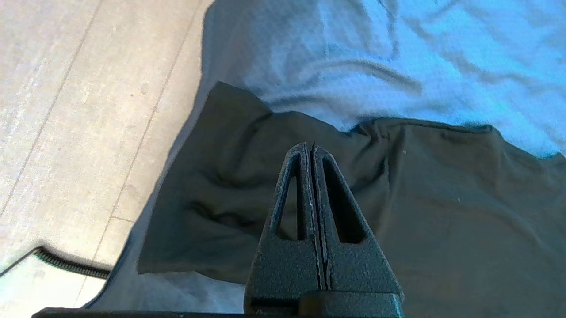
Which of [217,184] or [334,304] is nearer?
[334,304]

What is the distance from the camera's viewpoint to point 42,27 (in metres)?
0.557

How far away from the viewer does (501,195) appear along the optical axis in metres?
0.351

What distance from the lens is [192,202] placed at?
0.229m

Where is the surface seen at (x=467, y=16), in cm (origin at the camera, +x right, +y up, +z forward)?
(19.9, 15.9, 31.0)

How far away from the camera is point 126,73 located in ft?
2.069

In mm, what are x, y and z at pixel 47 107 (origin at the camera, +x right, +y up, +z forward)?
(-473, 112, 574)

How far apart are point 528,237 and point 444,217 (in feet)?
0.550

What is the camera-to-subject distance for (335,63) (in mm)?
248

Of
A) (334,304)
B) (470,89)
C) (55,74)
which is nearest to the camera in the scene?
(334,304)

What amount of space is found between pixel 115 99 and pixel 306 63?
0.546 m

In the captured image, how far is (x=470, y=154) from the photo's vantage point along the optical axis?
0.326 m

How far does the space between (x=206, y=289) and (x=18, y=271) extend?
0.615 meters

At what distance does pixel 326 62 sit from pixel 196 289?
213 mm

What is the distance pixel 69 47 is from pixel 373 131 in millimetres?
638

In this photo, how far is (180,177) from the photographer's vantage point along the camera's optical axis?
236 millimetres

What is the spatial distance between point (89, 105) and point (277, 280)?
692mm

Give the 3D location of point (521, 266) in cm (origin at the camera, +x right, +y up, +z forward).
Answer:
(31.9, -13.9, 38.4)

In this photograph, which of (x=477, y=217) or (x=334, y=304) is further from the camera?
(x=477, y=217)

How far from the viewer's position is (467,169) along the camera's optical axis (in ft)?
1.091

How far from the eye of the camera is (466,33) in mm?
311

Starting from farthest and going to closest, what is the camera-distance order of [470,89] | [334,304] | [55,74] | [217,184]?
[55,74] → [470,89] → [217,184] → [334,304]

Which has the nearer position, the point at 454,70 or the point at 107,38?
the point at 454,70
